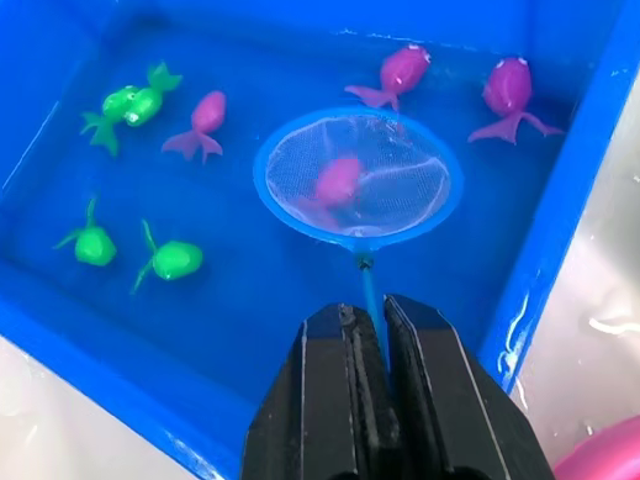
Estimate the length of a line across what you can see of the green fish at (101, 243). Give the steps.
True size ~ 2.1 cm
Endpoints: (82, 228), (115, 254)
Size in pixels = sqrt((115 - 82)**2 + (254 - 228)**2) = 42 px
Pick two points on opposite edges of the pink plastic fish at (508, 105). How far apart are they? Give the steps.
True size ~ 3.2 cm
Endpoints: (499, 62), (516, 138)
Size in pixels = sqrt((516 - 499)**2 + (138 - 62)**2) = 78 px
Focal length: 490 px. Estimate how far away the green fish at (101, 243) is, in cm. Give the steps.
Depth = focal length * true size / size in pixels = 490 * 2.1 / 42 = 24.5 cm
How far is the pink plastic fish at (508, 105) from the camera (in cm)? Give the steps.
Depth = focal length * true size / size in pixels = 490 * 3.2 / 78 = 20.1 cm
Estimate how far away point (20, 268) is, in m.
0.250
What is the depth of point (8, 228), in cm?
26.2
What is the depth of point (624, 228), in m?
0.199
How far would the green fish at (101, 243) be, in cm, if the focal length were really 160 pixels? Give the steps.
Depth = focal length * true size / size in pixels = 160 * 2.1 / 42 = 8.0 cm
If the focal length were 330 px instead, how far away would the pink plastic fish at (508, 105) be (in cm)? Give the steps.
Depth = focal length * true size / size in pixels = 330 * 3.2 / 78 = 13.5 cm
